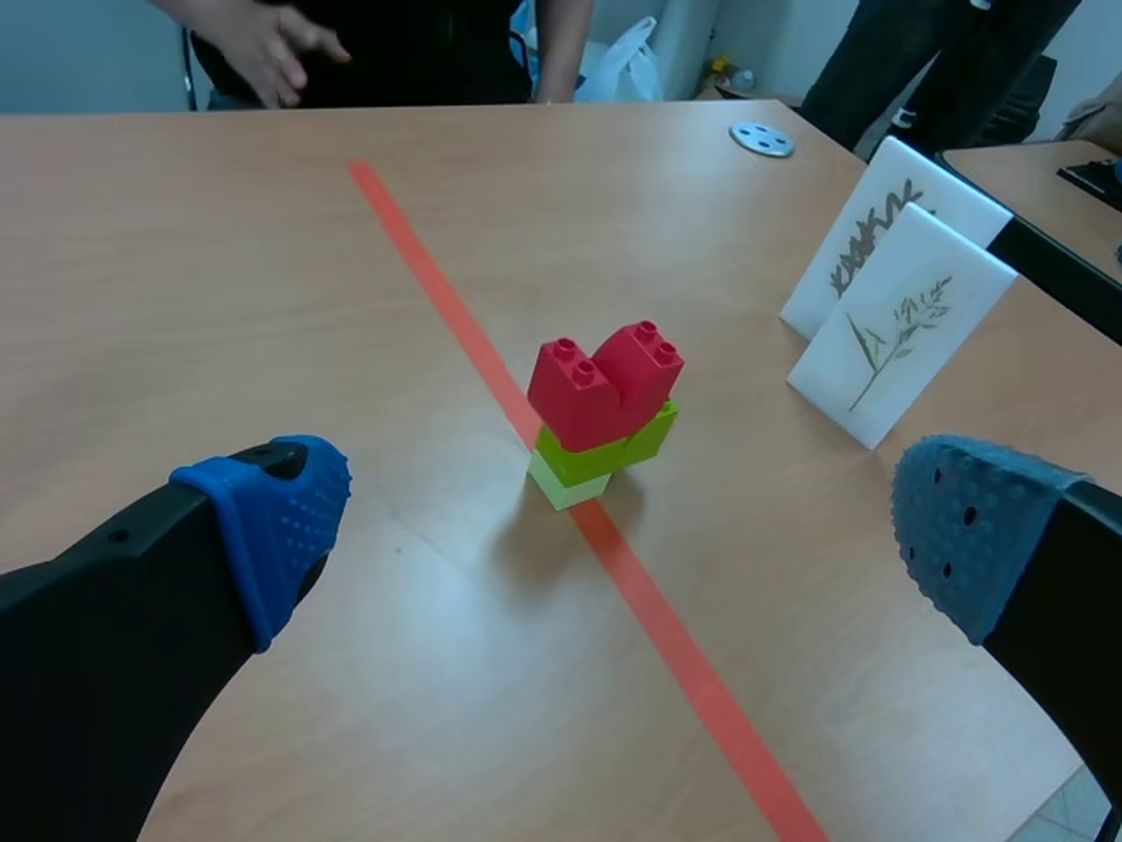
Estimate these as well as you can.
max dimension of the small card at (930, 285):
0.14 m
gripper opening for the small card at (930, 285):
0.07 m
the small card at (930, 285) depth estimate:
0.40 m
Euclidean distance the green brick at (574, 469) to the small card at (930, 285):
0.24 m
